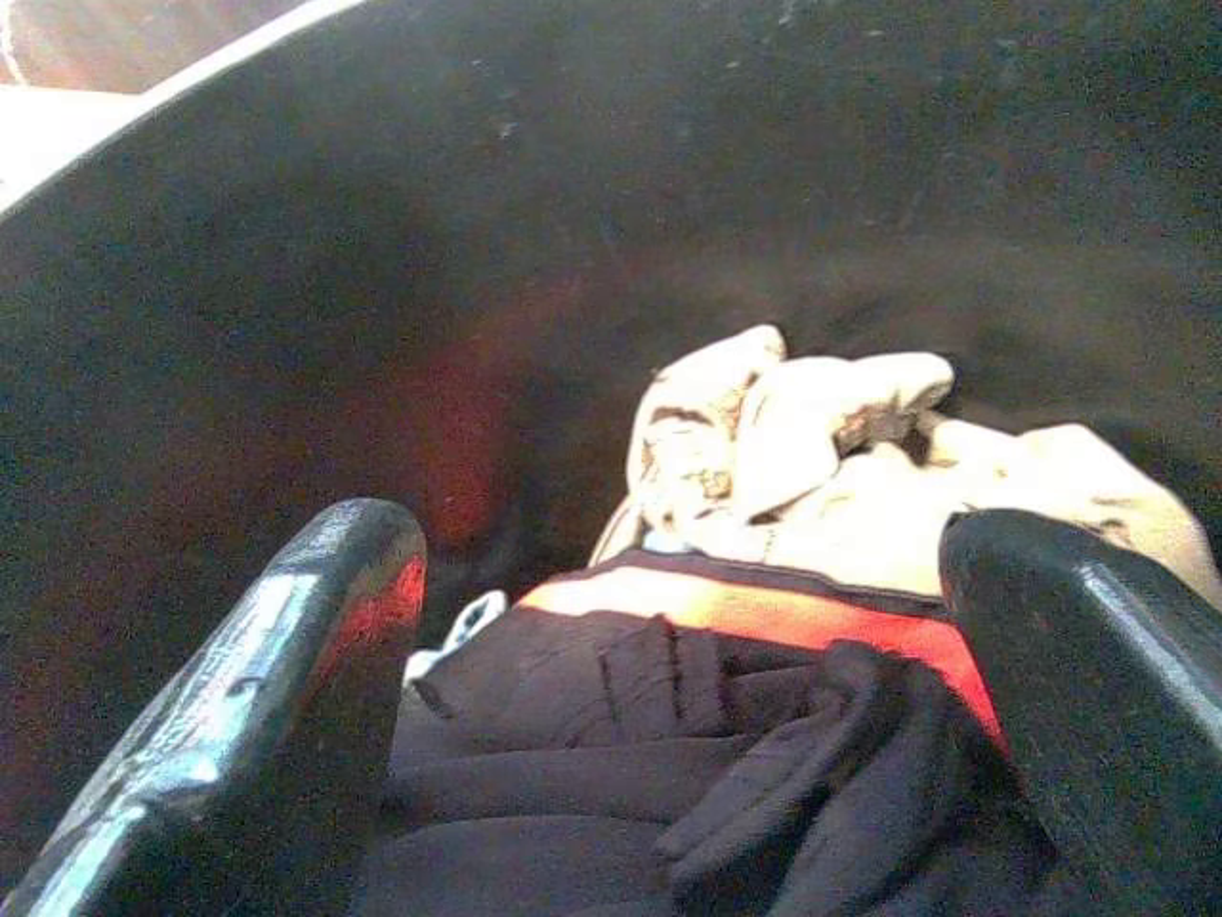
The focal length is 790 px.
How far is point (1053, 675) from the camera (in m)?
0.079
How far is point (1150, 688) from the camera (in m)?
0.065
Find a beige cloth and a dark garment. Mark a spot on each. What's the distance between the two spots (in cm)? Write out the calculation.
Beige cloth: pixel (766, 459), depth ≈ 24.7 cm
Dark garment: pixel (600, 763), depth ≈ 17.0 cm
Offset in the image plane ≈ 8.3 cm
Depth offset = 24.7 - 17.0 = 7.7 cm
Total distance = √(offset in the image plane² + depth offset²) = √(8.3² + 7.7²) = 11.3 cm
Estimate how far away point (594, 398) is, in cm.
28.6
